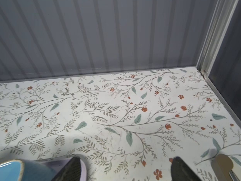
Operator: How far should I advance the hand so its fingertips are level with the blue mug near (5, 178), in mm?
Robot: 40 mm
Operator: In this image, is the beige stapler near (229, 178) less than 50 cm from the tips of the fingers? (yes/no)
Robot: Yes
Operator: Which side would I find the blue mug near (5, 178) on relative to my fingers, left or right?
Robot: Left
